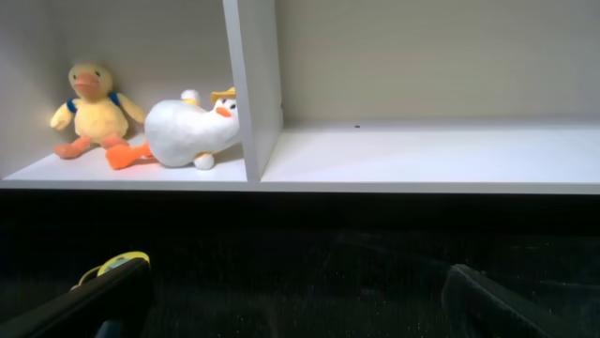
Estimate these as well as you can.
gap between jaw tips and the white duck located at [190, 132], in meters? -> 0.270 m
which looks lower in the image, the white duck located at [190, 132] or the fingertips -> the fingertips
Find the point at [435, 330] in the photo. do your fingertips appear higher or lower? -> higher
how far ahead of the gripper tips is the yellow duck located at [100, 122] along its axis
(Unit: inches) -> 12.4 in
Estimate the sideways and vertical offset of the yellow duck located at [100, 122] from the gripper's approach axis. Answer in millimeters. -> 272 mm to the left / 62 mm down
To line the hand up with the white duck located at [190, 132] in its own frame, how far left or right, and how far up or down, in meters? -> 0.121 m to the left / 0.046 m down
